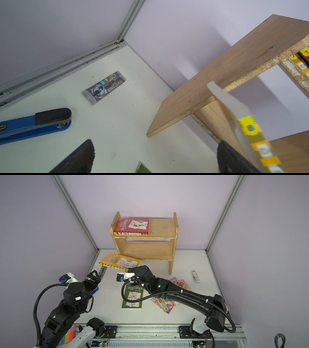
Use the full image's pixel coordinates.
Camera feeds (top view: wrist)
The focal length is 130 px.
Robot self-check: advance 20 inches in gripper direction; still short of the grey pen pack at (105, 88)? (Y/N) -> N
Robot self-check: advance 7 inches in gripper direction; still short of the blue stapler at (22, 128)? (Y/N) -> N
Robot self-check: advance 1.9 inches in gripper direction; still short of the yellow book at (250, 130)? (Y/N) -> N
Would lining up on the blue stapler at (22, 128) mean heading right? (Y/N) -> N
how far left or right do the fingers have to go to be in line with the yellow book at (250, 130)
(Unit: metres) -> Looks like 0.090 metres right.
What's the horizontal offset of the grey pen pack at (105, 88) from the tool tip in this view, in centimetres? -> 18.6 centimetres left, approximately.
